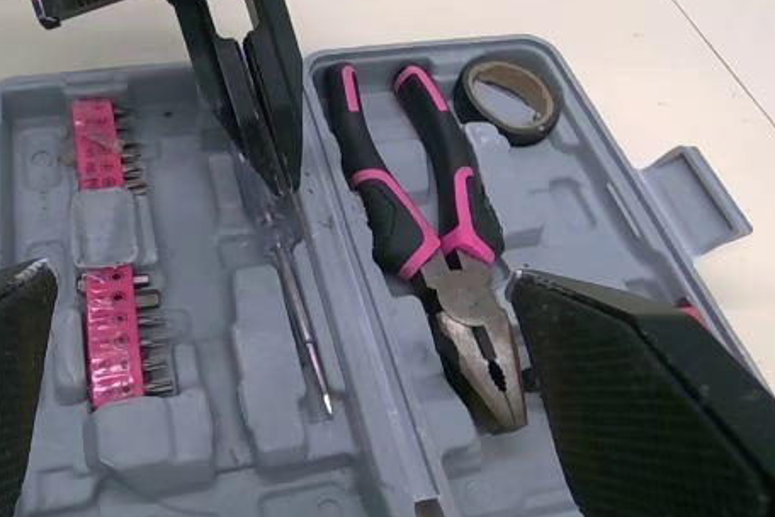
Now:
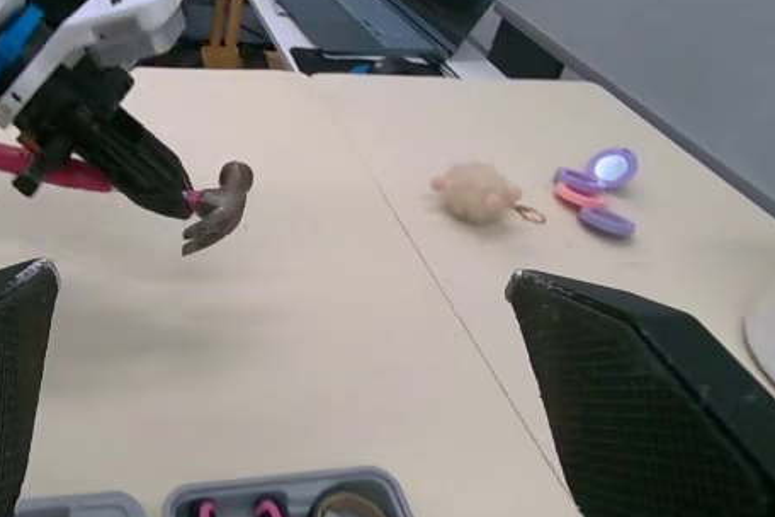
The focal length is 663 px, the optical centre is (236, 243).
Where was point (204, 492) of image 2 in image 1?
[343, 58]
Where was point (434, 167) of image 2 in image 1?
out of view
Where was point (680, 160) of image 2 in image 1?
out of view
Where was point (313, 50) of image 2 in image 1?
out of view
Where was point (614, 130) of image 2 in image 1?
out of view
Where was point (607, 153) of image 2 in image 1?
out of view
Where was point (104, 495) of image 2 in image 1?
hidden
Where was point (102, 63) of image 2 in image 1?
out of view
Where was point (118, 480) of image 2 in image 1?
hidden
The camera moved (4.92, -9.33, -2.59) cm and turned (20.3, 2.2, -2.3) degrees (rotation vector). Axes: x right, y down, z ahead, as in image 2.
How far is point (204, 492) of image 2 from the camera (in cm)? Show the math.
Match in image 1: (343, 58)
Lens distortion: small
With the camera's turn undone = (343, 58) rotated by (-20.3, -2.2, 2.3) degrees = (316, 302)
Parallax in y = 302 - 492 = -190 px
Pixels from centre = 302 - 243 = 59 px
Depth = (focal length * move down - pixels from centre * move ahead) / parallax = (663 * (-9.33) - 59 * (-2.59)) / (-190) = (-6185.79 - (-152.81)) / (-190) = -6032.98 / (-190) = 31.8 cm
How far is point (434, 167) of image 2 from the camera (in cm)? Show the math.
Match in image 1: out of view, so can't triangulate
Estimated depth ~ 62.6 cm
